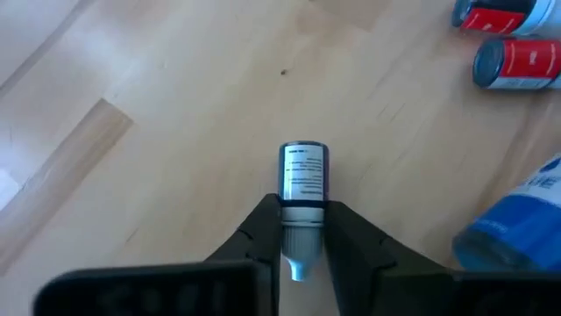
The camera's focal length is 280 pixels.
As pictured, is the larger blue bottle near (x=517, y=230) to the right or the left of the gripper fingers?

Right.

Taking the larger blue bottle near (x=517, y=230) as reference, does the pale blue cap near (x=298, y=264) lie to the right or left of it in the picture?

Left.

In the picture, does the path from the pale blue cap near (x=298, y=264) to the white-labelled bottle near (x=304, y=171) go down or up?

Up.

